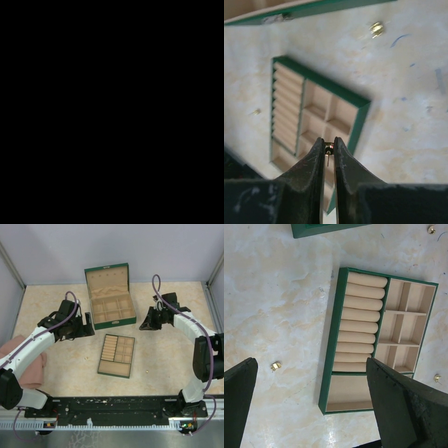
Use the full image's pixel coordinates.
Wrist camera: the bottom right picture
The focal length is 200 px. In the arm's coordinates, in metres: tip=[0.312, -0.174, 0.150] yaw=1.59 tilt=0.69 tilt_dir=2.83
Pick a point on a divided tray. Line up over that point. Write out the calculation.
Divided tray: pixel (378, 336)
Spot straight below the gripper: (285, 329)
Error right in the image ≈ 0.135 m
Error up in the image ≈ -0.015 m
Image right, in the arm's axes = (cos(yaw), sin(yaw)) = (cos(1.59), sin(1.59)) = (-0.019, 1.000)
Image up, in the arm's axes = (-sin(yaw), cos(yaw)) = (-1.000, -0.019)
Move = error right * image right + error up * image up = 0.135 * (-0.019, 1.000) + (-0.015) * (-1.000, -0.019) = (0.012, 0.135) m
Target = tip + move = (0.312, -0.174) + (0.012, 0.135) = (0.324, -0.039) m
Distance to move = sqrt(0.012^2 + 0.135^2) = 0.136 m
Lined up before the move (within 0.02 m)? 0.136 >= 0.02, so no
